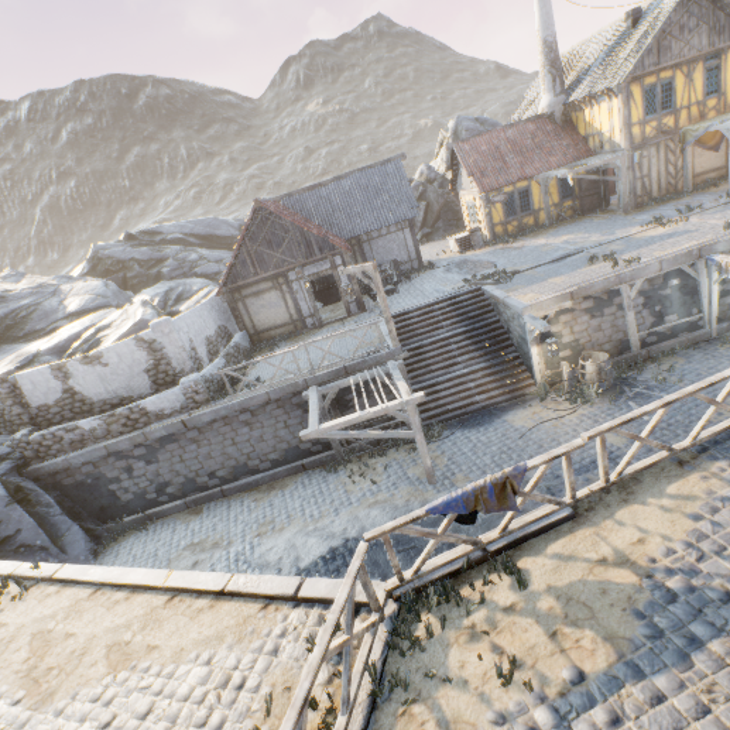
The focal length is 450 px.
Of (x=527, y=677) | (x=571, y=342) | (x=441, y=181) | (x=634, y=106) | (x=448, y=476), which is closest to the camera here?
(x=527, y=677)

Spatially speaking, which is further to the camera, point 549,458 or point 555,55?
point 555,55

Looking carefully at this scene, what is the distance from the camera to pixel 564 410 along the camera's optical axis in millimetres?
15066

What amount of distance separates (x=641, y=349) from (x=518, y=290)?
4.88 m

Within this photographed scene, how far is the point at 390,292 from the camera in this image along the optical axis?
22.7m

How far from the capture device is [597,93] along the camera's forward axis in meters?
22.8

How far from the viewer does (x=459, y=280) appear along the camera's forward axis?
70.8 feet

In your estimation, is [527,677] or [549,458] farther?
[549,458]

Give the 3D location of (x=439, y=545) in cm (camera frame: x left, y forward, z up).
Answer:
(-191, 1132, -463)

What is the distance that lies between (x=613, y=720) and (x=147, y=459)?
15.8 metres

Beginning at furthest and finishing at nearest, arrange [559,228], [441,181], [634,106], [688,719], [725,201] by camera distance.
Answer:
[441,181] > [559,228] > [634,106] > [725,201] > [688,719]

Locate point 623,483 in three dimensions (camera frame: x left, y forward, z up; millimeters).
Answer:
(-4102, 7066, -1891)

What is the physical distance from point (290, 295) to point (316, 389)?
7186 mm

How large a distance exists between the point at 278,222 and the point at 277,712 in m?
17.7

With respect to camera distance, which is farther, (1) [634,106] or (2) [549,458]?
(1) [634,106]

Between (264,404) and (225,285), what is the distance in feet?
22.4

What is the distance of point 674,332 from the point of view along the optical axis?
16446mm

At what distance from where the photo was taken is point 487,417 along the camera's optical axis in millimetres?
16138

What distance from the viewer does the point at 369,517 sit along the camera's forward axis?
13118 mm

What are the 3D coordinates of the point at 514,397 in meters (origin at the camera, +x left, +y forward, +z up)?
(-5.55, 16.67, -1.23)

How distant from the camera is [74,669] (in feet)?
22.7

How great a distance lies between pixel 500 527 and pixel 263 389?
10941 mm

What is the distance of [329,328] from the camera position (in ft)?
68.3
